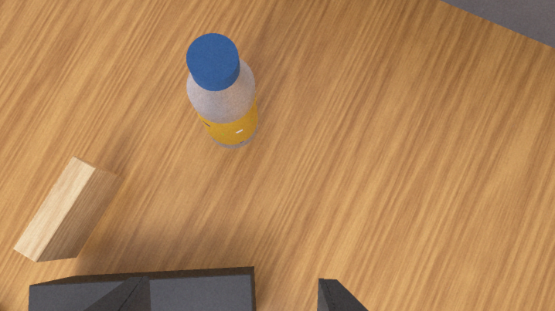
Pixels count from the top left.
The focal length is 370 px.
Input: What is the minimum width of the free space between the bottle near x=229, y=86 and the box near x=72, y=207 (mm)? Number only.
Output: 85
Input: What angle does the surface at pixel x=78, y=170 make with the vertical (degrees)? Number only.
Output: 90
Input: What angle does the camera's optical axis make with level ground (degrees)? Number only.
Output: 78
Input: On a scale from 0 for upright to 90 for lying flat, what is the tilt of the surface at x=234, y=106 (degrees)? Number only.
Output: 22
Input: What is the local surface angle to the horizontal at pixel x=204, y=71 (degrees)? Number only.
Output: 0
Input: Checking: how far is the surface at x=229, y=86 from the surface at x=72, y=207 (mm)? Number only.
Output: 150
